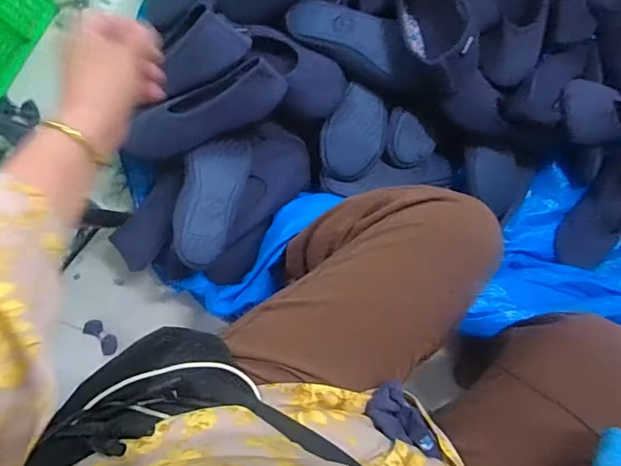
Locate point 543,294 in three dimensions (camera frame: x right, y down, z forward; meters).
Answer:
(0.407, 0.107, 0.824)

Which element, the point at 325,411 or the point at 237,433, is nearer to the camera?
the point at 237,433

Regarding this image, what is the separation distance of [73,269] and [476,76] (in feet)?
2.499

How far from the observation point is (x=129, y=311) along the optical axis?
0.902 metres

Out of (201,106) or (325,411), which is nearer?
(325,411)

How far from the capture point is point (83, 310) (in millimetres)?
881

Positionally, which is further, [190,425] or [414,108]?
[414,108]

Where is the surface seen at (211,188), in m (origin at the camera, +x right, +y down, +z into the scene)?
(-0.149, -0.068, 0.714)

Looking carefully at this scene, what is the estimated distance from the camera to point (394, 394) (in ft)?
1.342

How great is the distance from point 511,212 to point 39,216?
77.2cm

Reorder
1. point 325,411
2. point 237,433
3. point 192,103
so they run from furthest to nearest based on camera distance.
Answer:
point 192,103, point 325,411, point 237,433

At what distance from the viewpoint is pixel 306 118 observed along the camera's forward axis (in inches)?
29.95

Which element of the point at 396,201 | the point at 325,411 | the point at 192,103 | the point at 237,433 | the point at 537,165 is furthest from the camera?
the point at 537,165

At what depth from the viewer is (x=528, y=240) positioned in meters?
0.883

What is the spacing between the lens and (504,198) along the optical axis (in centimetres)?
84.7

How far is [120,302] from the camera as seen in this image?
897 mm

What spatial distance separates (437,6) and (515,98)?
0.694ft

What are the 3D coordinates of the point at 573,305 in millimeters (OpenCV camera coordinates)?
(454, 126, 814)

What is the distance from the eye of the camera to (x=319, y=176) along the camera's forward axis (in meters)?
0.787

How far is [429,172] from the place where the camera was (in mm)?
822

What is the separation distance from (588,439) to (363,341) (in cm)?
19.9

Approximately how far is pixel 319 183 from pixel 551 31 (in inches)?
18.03

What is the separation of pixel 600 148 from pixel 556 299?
0.912ft
